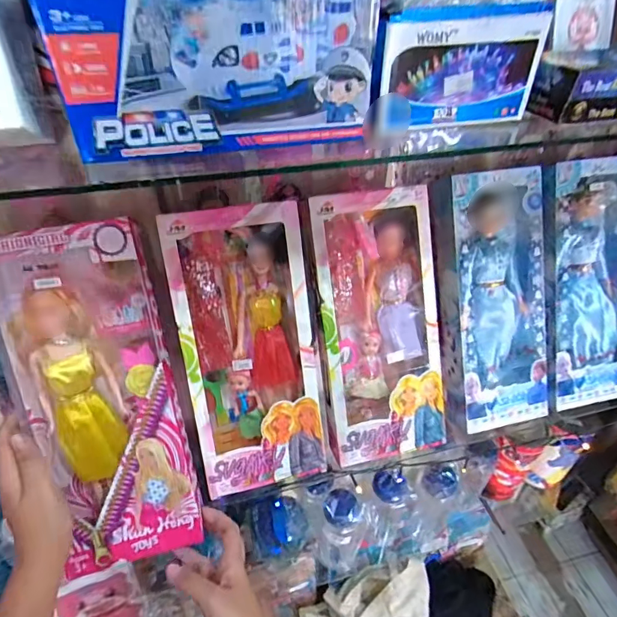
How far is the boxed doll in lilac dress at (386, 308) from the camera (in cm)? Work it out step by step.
Opposite edges: (367, 190), (395, 454)
Physical span ≈ 32.2 cm
Span in pixels = √((395 − 367)² + (454 − 190)²) = 265 px
Focal length ≈ 430 px
Depth = focal length × physical span / span in pixels = 430 × 32.2 / 265 = 52.2 cm
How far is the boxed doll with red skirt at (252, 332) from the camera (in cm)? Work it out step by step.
Opposite edges: (225, 207), (277, 482)
Physical span ≈ 32.0 cm
Span in pixels = √((277 − 225)² + (482 − 207)²) = 280 px
Depth = focal length × physical span / span in pixels = 430 × 32.0 / 280 = 49.1 cm
